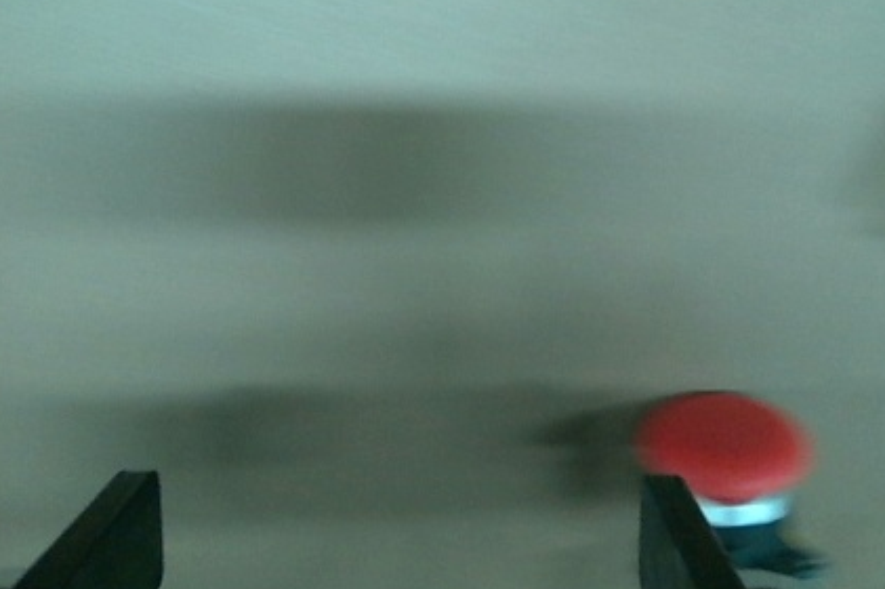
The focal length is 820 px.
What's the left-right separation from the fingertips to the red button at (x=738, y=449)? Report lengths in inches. 3.4 to the right
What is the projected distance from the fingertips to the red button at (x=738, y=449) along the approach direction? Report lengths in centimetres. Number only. 5.0
